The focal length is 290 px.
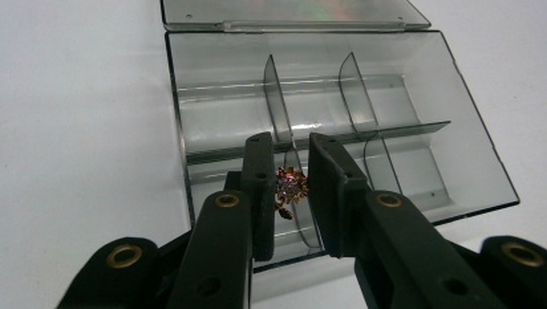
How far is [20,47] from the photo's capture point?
166 mm

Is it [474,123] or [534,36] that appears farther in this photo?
[534,36]

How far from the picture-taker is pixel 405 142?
21.3 cm

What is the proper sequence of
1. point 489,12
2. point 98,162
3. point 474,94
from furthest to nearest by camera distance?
1. point 489,12
2. point 474,94
3. point 98,162

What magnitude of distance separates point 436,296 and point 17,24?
0.239 metres

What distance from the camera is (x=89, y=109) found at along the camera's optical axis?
0.165m

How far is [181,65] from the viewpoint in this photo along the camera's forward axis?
180mm

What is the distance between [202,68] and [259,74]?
0.039 meters

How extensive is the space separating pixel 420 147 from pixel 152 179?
18.7cm

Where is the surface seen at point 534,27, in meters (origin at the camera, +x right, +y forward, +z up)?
(0.277, 0.308, 0.135)

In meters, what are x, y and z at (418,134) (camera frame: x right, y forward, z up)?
(0.109, 0.217, 0.015)

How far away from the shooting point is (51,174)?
0.150 m

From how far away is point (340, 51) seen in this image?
203mm

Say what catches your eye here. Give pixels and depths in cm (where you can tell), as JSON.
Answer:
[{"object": "white counter", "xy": [75, 129], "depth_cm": 16.0}, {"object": "tiny sparkling trinket", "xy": [290, 187]}, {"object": "clear compartment box", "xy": [335, 121]}]

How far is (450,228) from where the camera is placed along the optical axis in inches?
7.93

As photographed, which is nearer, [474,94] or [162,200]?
[162,200]

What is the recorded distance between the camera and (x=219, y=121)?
182 millimetres
